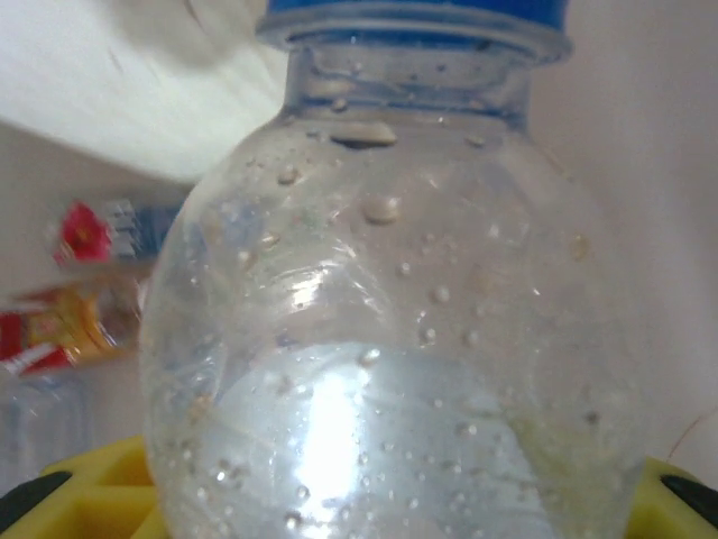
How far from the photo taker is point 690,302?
0.728ft

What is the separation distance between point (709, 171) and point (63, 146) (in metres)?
0.480

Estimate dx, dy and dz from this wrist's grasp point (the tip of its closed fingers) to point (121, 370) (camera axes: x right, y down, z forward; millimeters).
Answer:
(-179, 42, 238)

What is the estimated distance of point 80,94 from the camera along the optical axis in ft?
0.544

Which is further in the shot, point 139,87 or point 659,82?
point 659,82

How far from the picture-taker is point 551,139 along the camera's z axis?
25.7cm

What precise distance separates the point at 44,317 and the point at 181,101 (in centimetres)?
19.4

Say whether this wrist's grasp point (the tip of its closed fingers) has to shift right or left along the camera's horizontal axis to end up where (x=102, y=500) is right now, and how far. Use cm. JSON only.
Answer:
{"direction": "left", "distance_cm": 3.5}

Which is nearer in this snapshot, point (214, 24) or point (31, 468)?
point (214, 24)

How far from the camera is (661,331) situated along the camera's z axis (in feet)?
0.734

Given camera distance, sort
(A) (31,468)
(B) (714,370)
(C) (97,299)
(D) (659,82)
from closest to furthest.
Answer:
1. (B) (714,370)
2. (D) (659,82)
3. (C) (97,299)
4. (A) (31,468)

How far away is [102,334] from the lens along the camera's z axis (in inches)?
10.90

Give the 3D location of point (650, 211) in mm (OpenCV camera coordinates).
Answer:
(157, -31, 234)

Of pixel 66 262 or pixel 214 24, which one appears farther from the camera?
pixel 66 262

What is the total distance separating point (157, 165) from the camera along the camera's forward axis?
0.806ft

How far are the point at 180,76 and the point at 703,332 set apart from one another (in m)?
0.270

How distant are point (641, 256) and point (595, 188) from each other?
0.044m

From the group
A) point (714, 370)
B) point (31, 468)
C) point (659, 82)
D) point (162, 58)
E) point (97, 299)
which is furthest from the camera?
point (31, 468)

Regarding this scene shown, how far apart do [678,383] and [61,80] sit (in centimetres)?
30.1

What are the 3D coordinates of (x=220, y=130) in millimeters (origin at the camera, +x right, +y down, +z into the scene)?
(-68, -69, 218)

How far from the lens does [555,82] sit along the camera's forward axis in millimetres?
260

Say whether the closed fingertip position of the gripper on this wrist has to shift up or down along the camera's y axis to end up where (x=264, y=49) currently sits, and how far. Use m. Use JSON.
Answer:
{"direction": "up", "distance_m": 0.129}

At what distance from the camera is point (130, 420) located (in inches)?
12.66

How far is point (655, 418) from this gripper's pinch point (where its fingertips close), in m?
0.198

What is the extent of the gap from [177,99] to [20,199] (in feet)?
1.036

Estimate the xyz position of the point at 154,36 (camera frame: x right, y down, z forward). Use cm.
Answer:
(-7.0, -8.1, 15.2)

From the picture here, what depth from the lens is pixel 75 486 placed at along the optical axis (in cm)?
6.0
